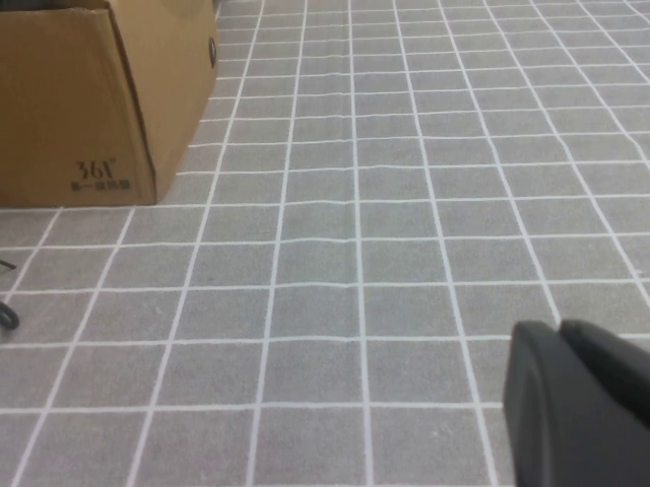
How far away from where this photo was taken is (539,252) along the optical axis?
1.146 ft

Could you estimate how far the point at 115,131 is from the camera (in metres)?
0.361

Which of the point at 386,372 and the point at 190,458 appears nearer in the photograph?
the point at 190,458

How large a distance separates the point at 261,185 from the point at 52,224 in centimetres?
13.4

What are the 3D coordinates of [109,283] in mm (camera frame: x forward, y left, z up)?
(343, 116, -18)

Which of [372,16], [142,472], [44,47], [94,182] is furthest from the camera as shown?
[372,16]

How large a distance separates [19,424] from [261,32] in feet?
1.539

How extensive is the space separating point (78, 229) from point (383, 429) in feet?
0.756

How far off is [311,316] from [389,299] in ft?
0.141

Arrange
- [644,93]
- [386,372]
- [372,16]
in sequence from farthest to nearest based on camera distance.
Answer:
1. [372,16]
2. [644,93]
3. [386,372]

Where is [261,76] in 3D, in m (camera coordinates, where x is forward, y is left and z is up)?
(0.547, 0.049, 0.155)

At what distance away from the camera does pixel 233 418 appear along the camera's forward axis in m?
0.271

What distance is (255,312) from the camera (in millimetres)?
320

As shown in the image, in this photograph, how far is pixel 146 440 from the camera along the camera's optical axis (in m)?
0.264

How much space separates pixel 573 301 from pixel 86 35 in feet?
0.947

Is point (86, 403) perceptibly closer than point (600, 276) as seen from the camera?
Yes

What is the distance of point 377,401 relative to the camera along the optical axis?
0.905ft

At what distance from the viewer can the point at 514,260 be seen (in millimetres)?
345

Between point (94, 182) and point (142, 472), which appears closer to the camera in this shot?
point (142, 472)

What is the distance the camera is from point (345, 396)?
0.913 feet

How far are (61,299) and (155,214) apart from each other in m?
0.084

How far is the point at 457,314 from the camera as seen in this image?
1.034ft

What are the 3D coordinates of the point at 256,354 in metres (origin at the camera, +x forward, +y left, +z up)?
(0.299, 0.029, -0.051)
